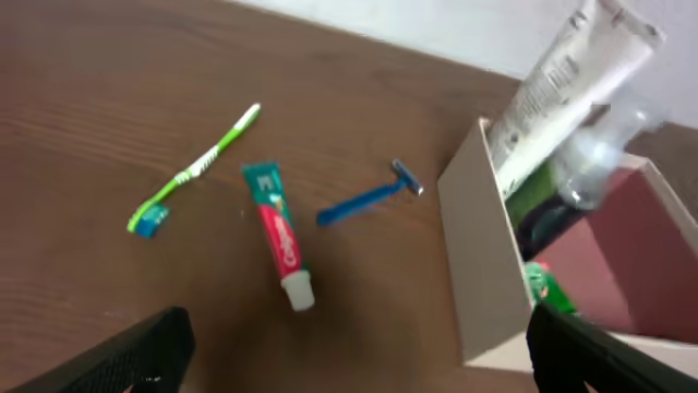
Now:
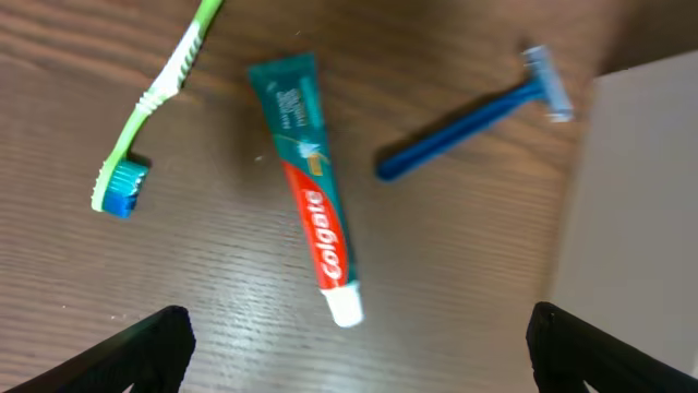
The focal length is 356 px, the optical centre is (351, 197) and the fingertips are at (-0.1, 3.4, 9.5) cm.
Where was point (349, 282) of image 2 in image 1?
[302, 270]
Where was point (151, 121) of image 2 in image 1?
[179, 190]
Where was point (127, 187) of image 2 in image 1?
[154, 219]
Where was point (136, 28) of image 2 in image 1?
[182, 149]
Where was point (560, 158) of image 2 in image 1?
[431, 219]
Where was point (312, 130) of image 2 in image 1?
[277, 190]
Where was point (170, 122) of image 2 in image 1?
[190, 194]
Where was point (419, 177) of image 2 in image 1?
[344, 226]
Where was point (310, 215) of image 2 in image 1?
[276, 229]
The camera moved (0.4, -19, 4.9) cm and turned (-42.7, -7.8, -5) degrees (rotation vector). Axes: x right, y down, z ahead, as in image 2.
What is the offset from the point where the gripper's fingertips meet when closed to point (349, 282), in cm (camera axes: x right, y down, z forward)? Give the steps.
Match in image 1: (302, 270)
Lens distortion: small
With the camera's turn undone = (302, 270) rotated by (42.7, 7.8, 5) degrees = (356, -20)
Parallax in y = -20 - 282 = -302 px
Pixels from centre = -20 - 197 = -217 px
Depth = (focal length × move down - pixels from centre × move ahead) / parallax = (356 × (-19) - (-217) × 4.9) / (-302) = (-6764 - (-1063.3)) / (-302) = -5700.7 / (-302) = 18.9 cm
Right of the camera = (x - centre x) × depth / focal length = (349 - 351) × 18.9 / 356 = -0.1 cm
Down from the camera = (y - centre y) × depth / focal length = (282 - 197) × 18.9 / 356 = 4.5 cm
Offset = (right, down, depth) - fingertips = (-0.1, 4.5, 18.9) - (-0.1, 3.4, 9.5) = (0.0, 1.1, 9.4) cm
Between the fingers? no
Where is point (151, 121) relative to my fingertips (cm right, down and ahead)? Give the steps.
Match in image 1: (179, 190)
Lens distortion: small
With the camera's turn undone = (179, 190) rotated by (42.7, 7.8, 5) degrees = (200, -153)
Parallax in y = -153 - 121 = -274 px
Pixels from centre = -153 - 197 = -350 px
Depth = (focal length × move down - pixels from centre × move ahead) / parallax = (356 × (-19) - (-350) × 4.9) / (-274) = (-6764 - (-1715)) / (-274) = -5049 / (-274) = 18.4 cm
Right of the camera ≈ -10.5 cm
Down from the camera ≈ -3.9 cm
Offset = (right, down, depth) - fingertips = (-10.5, -3.9, 18.4) - (-0.1, 3.4, 9.5) = (-10.4, -7.3, 8.9) cm
Between the fingers? no
